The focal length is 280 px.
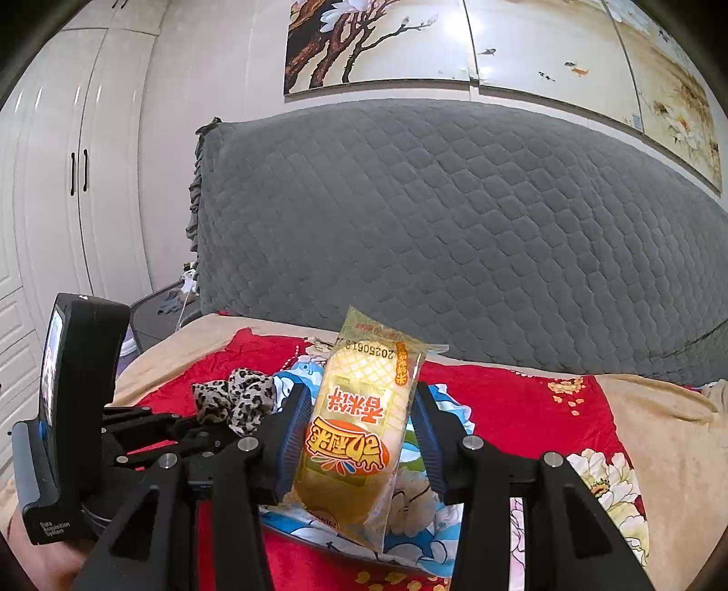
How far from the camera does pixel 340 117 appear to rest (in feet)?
1.811

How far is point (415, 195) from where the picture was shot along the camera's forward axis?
1.784 feet

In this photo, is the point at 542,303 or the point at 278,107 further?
the point at 278,107

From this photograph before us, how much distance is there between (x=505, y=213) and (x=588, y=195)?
0.719ft

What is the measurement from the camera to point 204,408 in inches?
6.65

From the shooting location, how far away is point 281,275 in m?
0.683

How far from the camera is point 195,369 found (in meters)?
0.495

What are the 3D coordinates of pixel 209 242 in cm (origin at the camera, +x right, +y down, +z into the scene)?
(-45.8, -22.5, 73.2)

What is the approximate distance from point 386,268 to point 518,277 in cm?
28.9

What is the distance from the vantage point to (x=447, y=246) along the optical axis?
0.552m

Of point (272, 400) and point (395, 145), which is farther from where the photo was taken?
point (395, 145)

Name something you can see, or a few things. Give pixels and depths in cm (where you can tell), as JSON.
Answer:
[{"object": "yellow snack packet", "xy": [360, 432], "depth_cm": 9.9}, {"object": "white wardrobe", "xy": [55, 182]}]

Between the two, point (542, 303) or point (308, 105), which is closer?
point (542, 303)

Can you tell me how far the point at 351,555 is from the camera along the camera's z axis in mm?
196

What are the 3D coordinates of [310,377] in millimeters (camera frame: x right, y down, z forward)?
(-84, 96, 442)

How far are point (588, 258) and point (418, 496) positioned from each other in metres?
0.579

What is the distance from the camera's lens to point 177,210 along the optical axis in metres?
1.059

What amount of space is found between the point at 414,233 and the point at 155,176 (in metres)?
1.376
